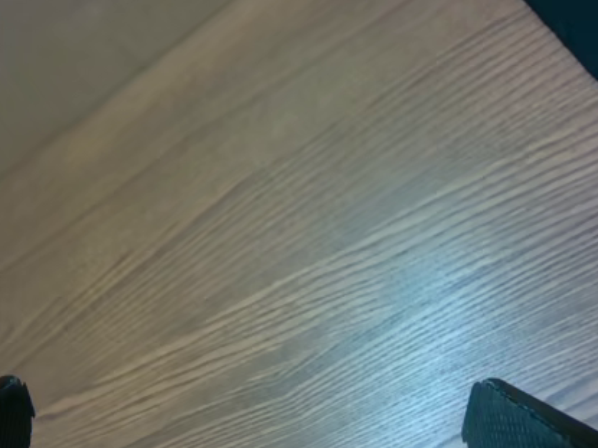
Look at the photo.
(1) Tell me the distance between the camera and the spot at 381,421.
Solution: 13.6 in
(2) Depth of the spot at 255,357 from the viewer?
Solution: 15.7 in
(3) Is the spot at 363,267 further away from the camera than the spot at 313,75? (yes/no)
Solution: no
